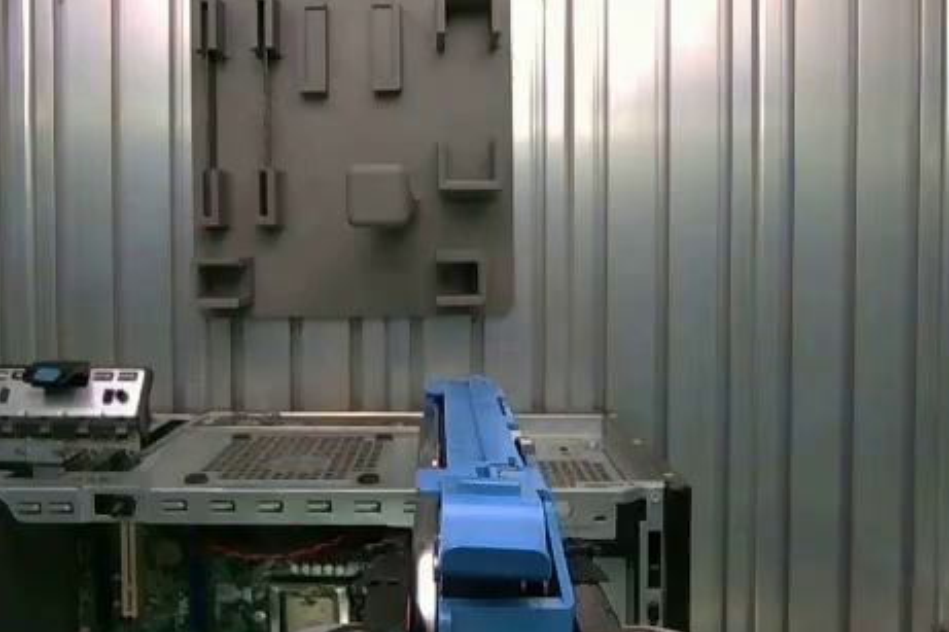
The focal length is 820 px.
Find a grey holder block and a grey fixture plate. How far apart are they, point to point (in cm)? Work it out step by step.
Grey holder block: at (381, 204), depth ~ 38.6 cm
Grey fixture plate: at (353, 97), depth ~ 52.1 cm
Gap across the image ~ 8.3 cm
Depth gap = 52.1 - 38.6 = 13.5 cm
Distance = sqrt(gap across the image**2 + depth gap**2) = sqrt(8.3**2 + 13.5**2) = 15.8 cm
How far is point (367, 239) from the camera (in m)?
0.52
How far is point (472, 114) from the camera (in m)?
0.52
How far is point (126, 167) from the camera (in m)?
0.54
